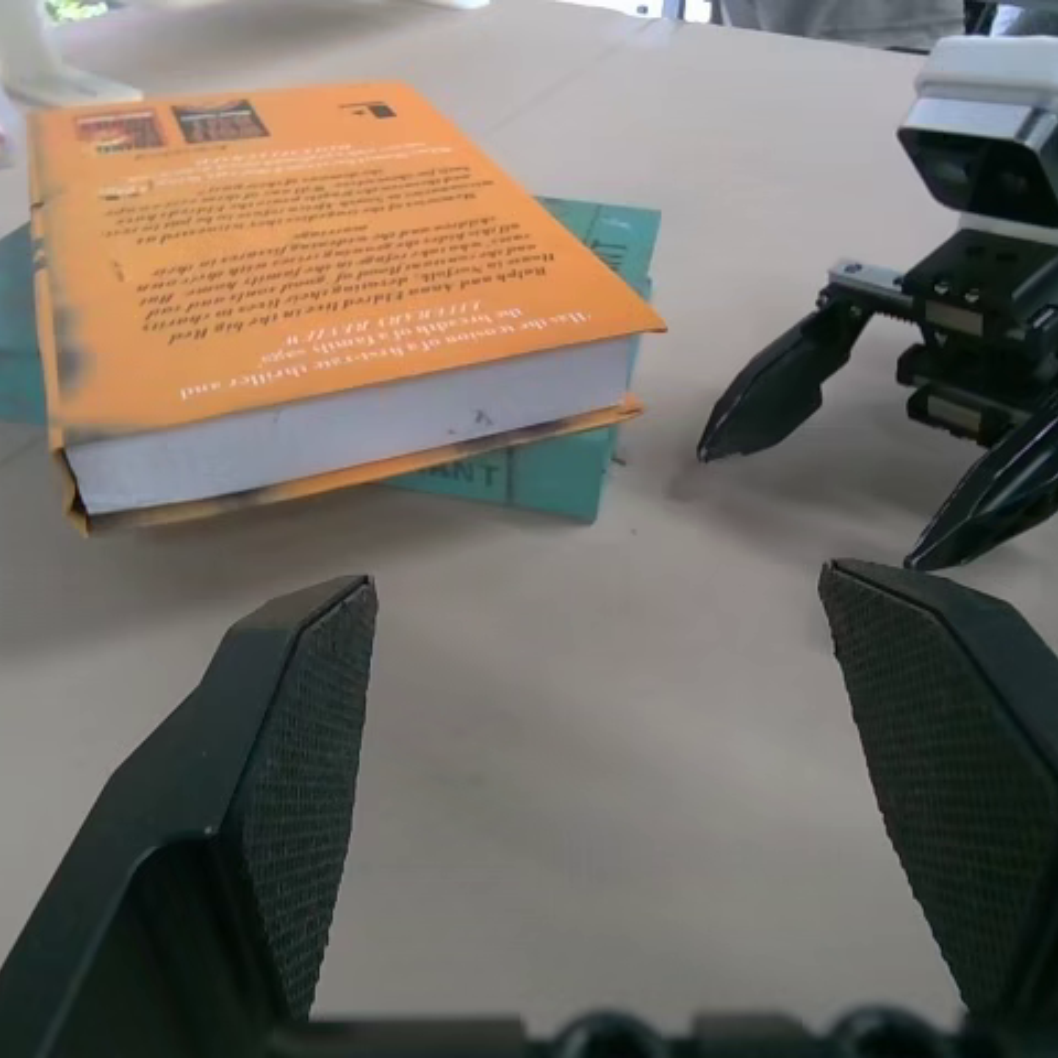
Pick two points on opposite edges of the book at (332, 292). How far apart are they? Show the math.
Real size ≈ 15.1 cm
Edges: (39, 321), (603, 266)
Size in pixels = √((603 − 39)² + (321 − 266)²) = 567 px
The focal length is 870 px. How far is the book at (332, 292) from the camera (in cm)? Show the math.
Depth = focal length × real size / size in pixels = 870 × 15.1 / 567 = 23.2 cm
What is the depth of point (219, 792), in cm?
6.2
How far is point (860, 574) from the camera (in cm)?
9.7
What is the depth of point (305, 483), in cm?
21.7
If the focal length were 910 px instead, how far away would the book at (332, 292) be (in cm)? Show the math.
Depth = focal length × real size / size in pixels = 910 × 15.1 / 567 = 24.2 cm
